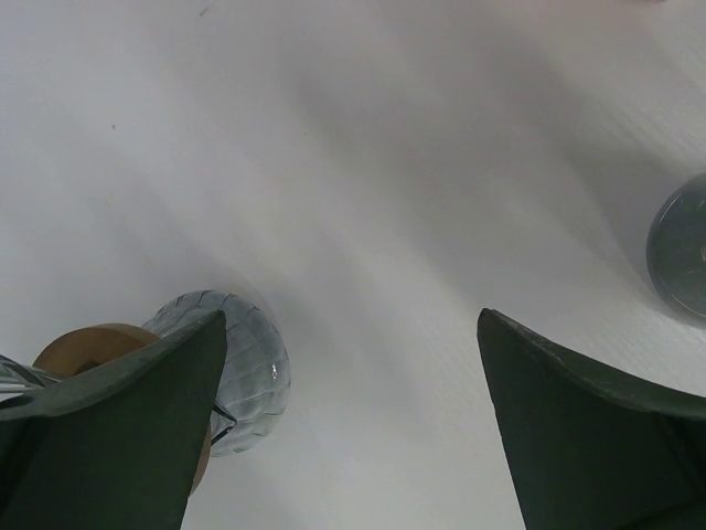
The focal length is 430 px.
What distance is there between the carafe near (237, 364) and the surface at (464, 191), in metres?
The surface at (464, 191) lies at a distance from the carafe near (237, 364) of about 0.167 m.
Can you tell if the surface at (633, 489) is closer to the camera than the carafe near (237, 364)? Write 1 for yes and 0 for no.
1
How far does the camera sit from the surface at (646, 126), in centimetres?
The range from the camera to the surface at (646, 126) is 23.5 cm.
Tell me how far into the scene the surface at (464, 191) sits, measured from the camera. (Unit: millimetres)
In this image, the depth of the surface at (464, 191) is roughly 259 mm.
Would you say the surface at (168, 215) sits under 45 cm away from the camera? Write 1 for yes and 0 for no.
1
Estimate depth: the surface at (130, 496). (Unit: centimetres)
The surface at (130, 496) sits 8.7 cm from the camera.
